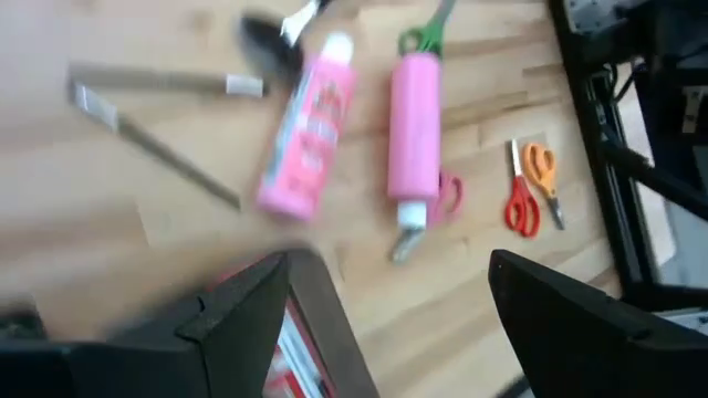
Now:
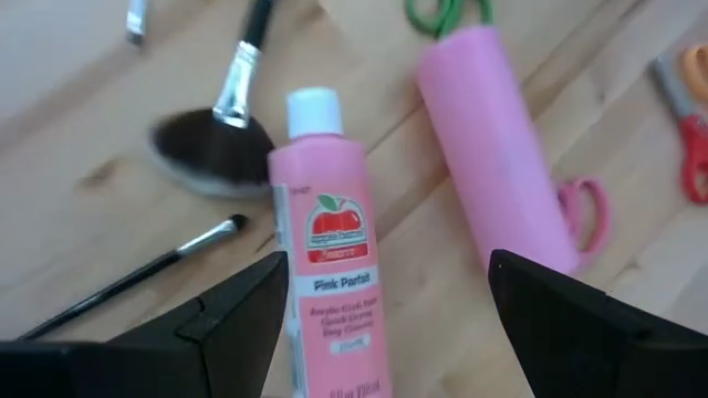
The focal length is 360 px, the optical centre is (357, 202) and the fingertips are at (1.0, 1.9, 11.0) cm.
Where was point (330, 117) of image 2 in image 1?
[346, 55]
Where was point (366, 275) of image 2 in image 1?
[333, 135]
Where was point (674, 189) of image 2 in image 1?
[499, 213]
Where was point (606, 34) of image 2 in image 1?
[494, 113]
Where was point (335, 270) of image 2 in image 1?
[321, 121]
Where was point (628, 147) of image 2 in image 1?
[484, 176]
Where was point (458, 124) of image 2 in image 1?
[404, 101]
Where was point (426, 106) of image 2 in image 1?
[391, 89]
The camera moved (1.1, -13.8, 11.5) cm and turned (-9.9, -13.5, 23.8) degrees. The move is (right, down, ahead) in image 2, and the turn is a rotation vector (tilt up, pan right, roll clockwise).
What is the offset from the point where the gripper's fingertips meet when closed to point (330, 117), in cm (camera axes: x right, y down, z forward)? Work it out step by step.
Same point in image 1: (346, 55)
Lens distortion: small
Corrected for the turn = (346, 55) rotated by (9.9, 13.5, -23.8) degrees = (354, -21)
Shift in y = -21 - 117 = -138 px
Pixels from centre = -21 - 202 = -223 px
Depth = (focal length · move down - pixels from centre · move ahead) / shift = (360 · (-13.8) - (-223) · 11.5) / (-138) = (-4968 - (-2564.5)) / (-138) = -2403.5 / (-138) = 17.4 cm
Right of the camera = (x - centre x) · depth / focal length = (330 - 357) · 17.4 / 360 = -1.3 cm
Down from the camera = (y - centre y) · depth / focal length = (117 - 202) · 17.4 / 360 = -4.1 cm
Offset = (right, down, depth) - fingertips = (-1.3, -4.1, 17.4) - (1.0, 1.9, 11.0) = (-2.3, -6.0, 6.4) cm
Between the fingers? no
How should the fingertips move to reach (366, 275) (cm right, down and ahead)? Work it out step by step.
Same point in image 1: (333, 135)
Lens distortion: small
Corrected for the turn = (333, 135) rotated by (9.9, 13.5, -23.8) degrees = (377, 68)
Shift in y = 68 - 275 = -207 px
Pixels from centre = 68 - 202 = -134 px
Depth = (focal length · move down - pixels from centre · move ahead) / shift = (360 · (-13.8) - (-134) · 11.5) / (-207) = (-4968 - (-1541)) / (-207) = -3427 / (-207) = 16.6 cm
Right of the camera = (x - centre x) · depth / focal length = (366 - 357) · 16.6 / 360 = 0.4 cm
Down from the camera = (y - centre y) · depth / focal length = (275 - 202) · 16.6 / 360 = 3.4 cm
Offset = (right, down, depth) - fingertips = (0.4, 3.4, 16.6) - (1.0, 1.9, 11.0) = (-0.6, 1.5, 5.6) cm
Between the fingers? no
